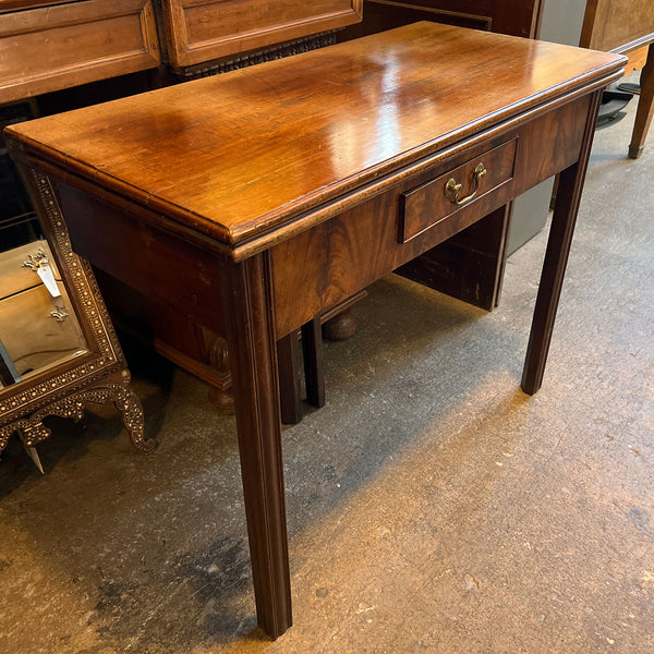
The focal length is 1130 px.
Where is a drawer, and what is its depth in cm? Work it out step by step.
Location: (452, 196)
Endpoints: (400, 226), (516, 150)
Apparent size = sqrt((516 - 400)^2 + (226 - 150)^2) = 139 px
Physical size ≈ 23.6 cm
Depth = focal length * physical size / apparent size = 1130 * 23.6 / 139 = 191.9 cm
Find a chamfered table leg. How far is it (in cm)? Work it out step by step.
Location: (261, 436)
Endpoints: (247, 259), (274, 636)
Apparent size = sqrt((274 - 247)^2 + (636 - 259)^2) = 378 px
Physical size ≈ 60.0 cm
Depth = focal length * physical size / apparent size = 1130 * 60.0 / 378 = 179.4 cm
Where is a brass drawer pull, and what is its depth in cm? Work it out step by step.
Location: (457, 188)
Endpoints: (448, 198), (485, 169)
Apparent size = sqrt((485 - 448)^2 + (198 - 169)^2) = 47 px
Physical size ≈ 8.1 cm
Depth = focal length * physical size / apparent size = 1130 * 8.1 / 47 = 194.7 cm
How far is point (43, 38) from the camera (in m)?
1.971
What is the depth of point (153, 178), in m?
1.694
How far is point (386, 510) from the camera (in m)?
2.308
